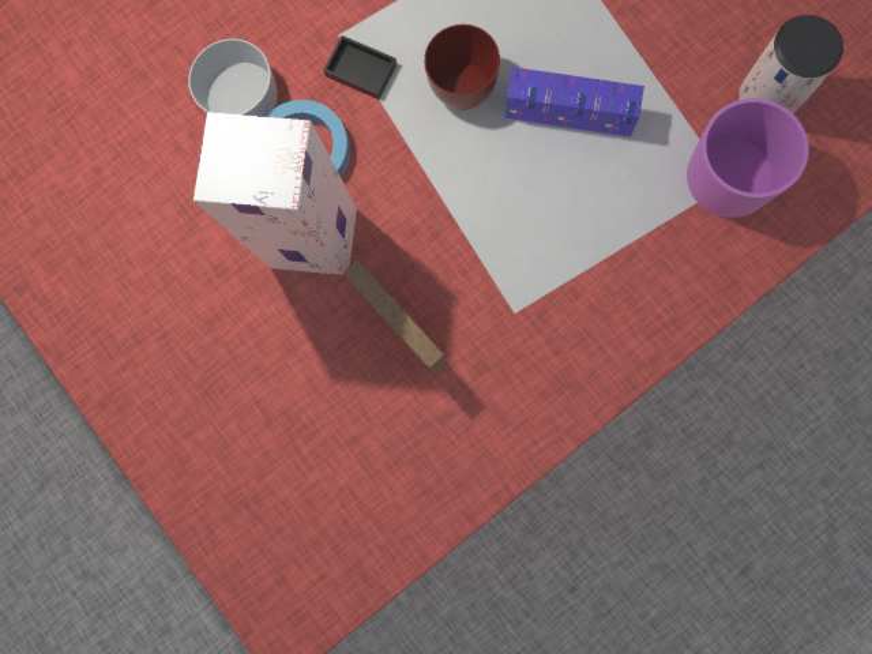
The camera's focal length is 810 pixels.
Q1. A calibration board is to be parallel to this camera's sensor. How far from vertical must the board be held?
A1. 80°.

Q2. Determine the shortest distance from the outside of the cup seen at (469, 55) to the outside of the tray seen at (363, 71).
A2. 4.6 cm.

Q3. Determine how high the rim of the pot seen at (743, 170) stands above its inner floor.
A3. 8.1 cm.

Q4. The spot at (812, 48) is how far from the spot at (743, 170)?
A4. 14.7 cm.

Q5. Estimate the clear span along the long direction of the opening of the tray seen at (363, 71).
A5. 6.4 cm.

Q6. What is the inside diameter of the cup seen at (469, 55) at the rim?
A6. 7.8 cm.

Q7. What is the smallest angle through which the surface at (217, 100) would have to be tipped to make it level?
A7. 0°.

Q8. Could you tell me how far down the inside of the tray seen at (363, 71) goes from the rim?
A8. 1.3 cm.

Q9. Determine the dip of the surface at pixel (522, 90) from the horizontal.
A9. 0°.

